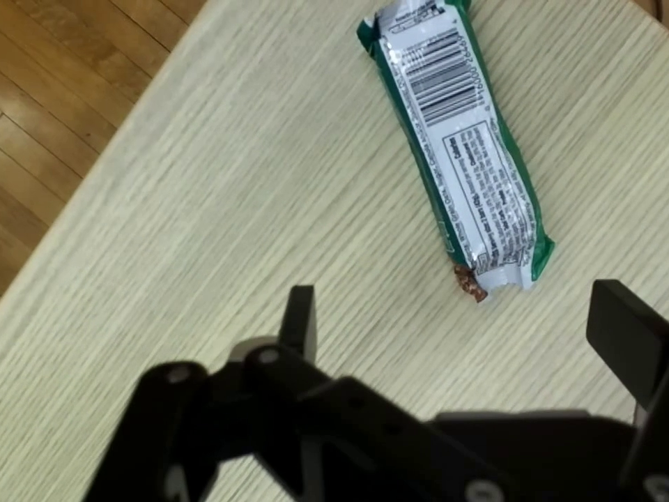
1. For this image, determine the depth of the bar at (x=460, y=146). (in cm) Roughly is fine. Don't use digits.
twenty centimetres
2. how much farther is the spot at pixel (x=6, y=219) compared to the spot at pixel (x=371, y=380)
(in cm) Roughly is fine. Don't use digits.
seventy-nine centimetres
3. Pick the nearer of the spot at pixel (x=252, y=218) and the spot at pixel (x=284, y=353).
the spot at pixel (x=284, y=353)
4. Need depth of the spot at pixel (x=474, y=305) from the camera. (in cm) Roughly is fine. Don't use digits.
twenty-four centimetres
